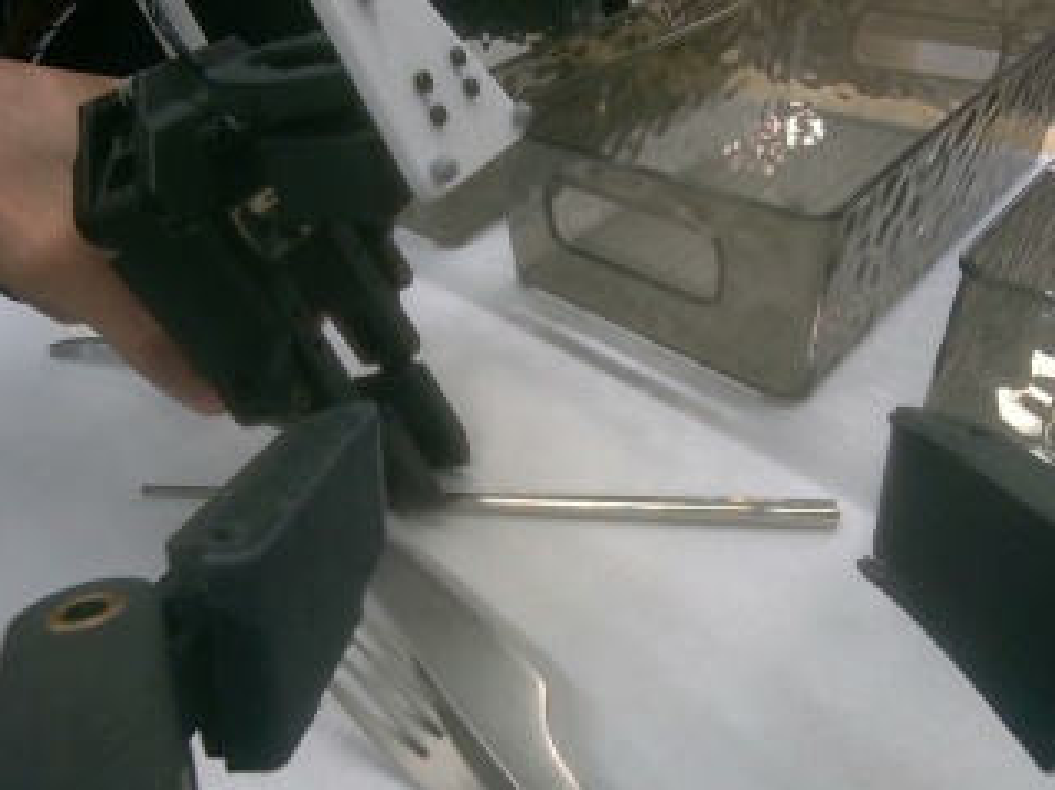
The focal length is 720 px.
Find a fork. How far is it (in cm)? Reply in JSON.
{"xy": [381, 685], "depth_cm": 19.6}
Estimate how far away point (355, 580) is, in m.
0.088
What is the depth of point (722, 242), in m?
0.238
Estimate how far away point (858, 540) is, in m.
0.218
